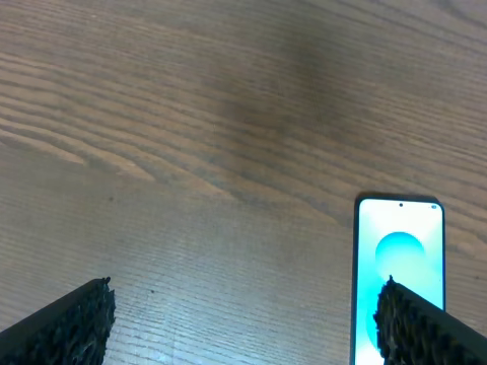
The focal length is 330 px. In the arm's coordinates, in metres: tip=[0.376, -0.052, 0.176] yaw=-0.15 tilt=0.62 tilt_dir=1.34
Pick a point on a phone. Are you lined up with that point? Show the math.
Phone: pixel (400, 219)
Spot straight below the gripper: (233, 258)
Gap right in the picture ~ 0.142 m
Gap up in the picture ~ 0.034 m
Picture right, in the arm's axes = (cos(yaw), sin(yaw)) = (cos(-0.15), sin(-0.15)) = (0.989, -0.149)
Picture up, in the arm's axes = (-sin(yaw), cos(yaw)) = (0.149, 0.989)
Move = gap right * picture right + gap up * picture up = 0.142 * (0.989, -0.149) + 0.034 * (0.149, 0.989) = (0.146, 0.012) m
Goal = tip + move = (0.376, -0.052) + (0.146, 0.012) = (0.522, -0.040) m
Length of the move = sqrt(0.146**2 + 0.012**2) = 0.146 m
Lined up (within 0.02 m)? 0.146 >= 0.02, so no
